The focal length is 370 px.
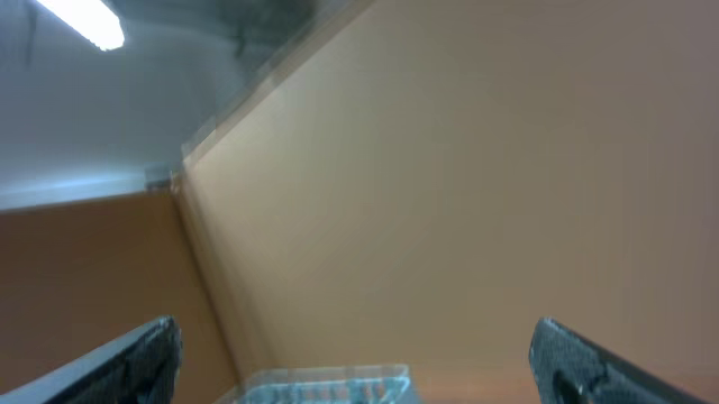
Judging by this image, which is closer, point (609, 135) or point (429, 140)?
point (609, 135)

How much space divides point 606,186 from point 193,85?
10.051 feet

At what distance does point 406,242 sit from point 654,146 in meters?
0.419

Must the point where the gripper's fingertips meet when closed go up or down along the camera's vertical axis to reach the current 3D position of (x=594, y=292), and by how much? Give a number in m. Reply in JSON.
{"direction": "down", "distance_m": 0.105}

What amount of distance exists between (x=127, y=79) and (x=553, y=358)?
3.179 m

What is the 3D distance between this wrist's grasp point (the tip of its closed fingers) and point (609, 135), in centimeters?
54.1

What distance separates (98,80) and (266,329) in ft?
7.892

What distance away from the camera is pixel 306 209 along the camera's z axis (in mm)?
878

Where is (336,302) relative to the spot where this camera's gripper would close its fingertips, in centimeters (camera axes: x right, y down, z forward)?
(-4.7, 21.2, 79.1)

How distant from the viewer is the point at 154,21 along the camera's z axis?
267.7 centimetres

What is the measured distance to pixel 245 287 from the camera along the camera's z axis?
42.43 inches

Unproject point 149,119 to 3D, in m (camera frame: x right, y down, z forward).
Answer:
(-1.522, -0.601, 2.675)

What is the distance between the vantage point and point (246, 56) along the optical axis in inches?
124.61

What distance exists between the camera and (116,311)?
0.826 metres

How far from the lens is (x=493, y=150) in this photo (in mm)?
591

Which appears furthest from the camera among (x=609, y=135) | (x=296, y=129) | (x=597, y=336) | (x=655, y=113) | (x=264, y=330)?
(x=264, y=330)

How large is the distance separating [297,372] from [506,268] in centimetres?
68.5

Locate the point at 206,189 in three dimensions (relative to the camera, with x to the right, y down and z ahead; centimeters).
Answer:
(-46.1, -3.6, 111.8)

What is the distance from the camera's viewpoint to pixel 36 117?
7.366 ft

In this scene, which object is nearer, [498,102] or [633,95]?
[633,95]

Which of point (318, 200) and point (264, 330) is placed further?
point (264, 330)

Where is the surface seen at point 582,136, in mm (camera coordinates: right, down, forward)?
(321, -91, 513)

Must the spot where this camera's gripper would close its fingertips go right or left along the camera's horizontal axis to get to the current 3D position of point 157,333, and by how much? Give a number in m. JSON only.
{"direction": "left", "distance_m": 0.046}

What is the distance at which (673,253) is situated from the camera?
0.481 meters

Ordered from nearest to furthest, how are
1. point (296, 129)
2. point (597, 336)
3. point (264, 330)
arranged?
1. point (597, 336)
2. point (296, 129)
3. point (264, 330)

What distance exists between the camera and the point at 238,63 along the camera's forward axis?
124.22 inches

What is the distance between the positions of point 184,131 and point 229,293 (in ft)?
7.057
